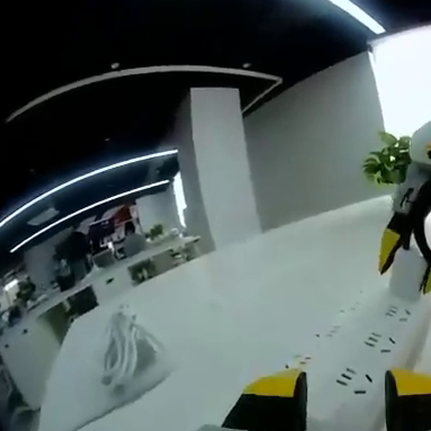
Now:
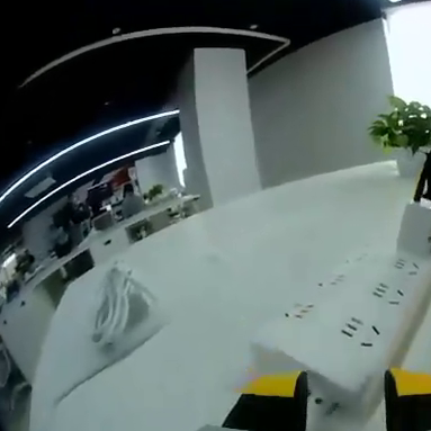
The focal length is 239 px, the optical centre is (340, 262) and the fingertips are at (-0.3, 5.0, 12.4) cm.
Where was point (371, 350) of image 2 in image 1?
[365, 397]
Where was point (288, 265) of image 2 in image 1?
[287, 313]
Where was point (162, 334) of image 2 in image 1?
[170, 381]
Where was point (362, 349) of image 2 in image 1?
[356, 396]
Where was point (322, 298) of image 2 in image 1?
[319, 349]
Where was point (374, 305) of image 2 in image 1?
[367, 354]
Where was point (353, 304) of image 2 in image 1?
[348, 354]
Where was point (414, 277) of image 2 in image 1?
[405, 323]
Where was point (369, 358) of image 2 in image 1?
[363, 403]
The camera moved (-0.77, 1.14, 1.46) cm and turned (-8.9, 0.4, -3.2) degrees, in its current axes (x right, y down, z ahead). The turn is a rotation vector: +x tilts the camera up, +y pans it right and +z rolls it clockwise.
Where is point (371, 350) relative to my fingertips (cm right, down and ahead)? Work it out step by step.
Same point in image 1: (365, 397)
Lens distortion: significant, but it mostly cancels in the depth
With the camera's turn undone = (365, 397) rotated by (8.9, -0.4, 3.2) degrees = (356, 353)
Disparity in x = 356 - 371 = -15 px
Pixels from centre = 356 - 340 = 16 px
Depth = (focal length · move right - pixels from centre · move ahead) / disparity = (239 · (-0.77) - 16 · 1.46) / (-15) = (-184.03 - 23.36) / (-15) = -207.39 / (-15) = 13.8 cm
Right of the camera ≈ 1.9 cm
Down from the camera ≈ 5.4 cm
From the fingertips = (right, down, depth) - fingertips = (1.9, 5.4, 13.8) - (-0.3, 5.0, 12.4) = (2.2, 0.4, 1.4) cm
Is that point where the fingertips would close? maybe
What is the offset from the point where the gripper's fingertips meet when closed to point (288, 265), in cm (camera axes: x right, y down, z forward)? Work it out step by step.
Same point in image 1: (287, 313)
Lens distortion: small
With the camera's turn undone = (287, 313) rotated by (8.9, -0.4, 3.2) degrees = (285, 272)
Disparity in y = 272 - 265 = 7 px, too small to triangulate
Depth ≈ 30.7 cm
Right of the camera = (x - centre x) · depth / focal length = (288 - 340) · 30.7 / 239 = -6.7 cm
Down from the camera = (y - centre y) · depth / focal length = (265 - 262) · 30.7 / 239 = 0.4 cm
From the fingertips = (right, down, depth) - fingertips = (-6.7, 0.4, 30.7) - (-0.3, 5.0, 12.4) = (-6.4, -4.6, 18.3) cm
Is that point where the fingertips would close? no
